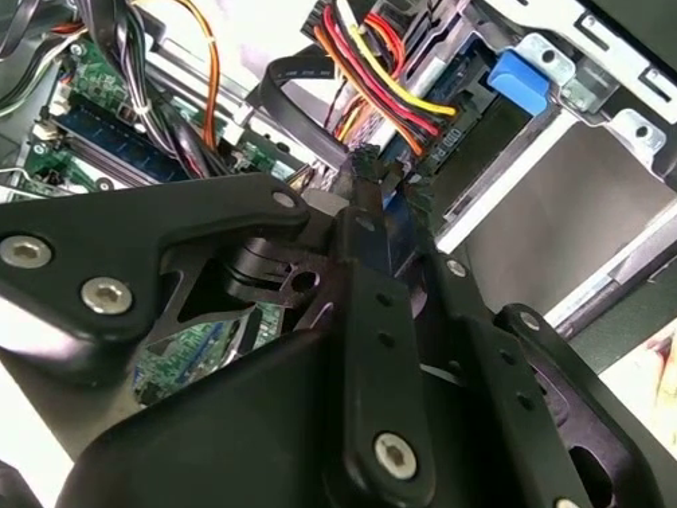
1. So how far is the spot at x=481, y=183 from the spot at x=323, y=223? In millimeters, please.
70 millimeters
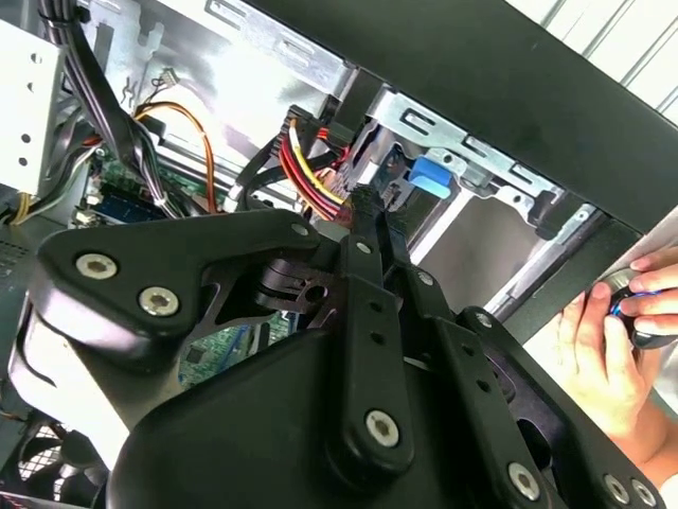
2. So how far is the spot at x=620, y=41 from the spot at x=301, y=462? In millimeters, please.
346 millimeters
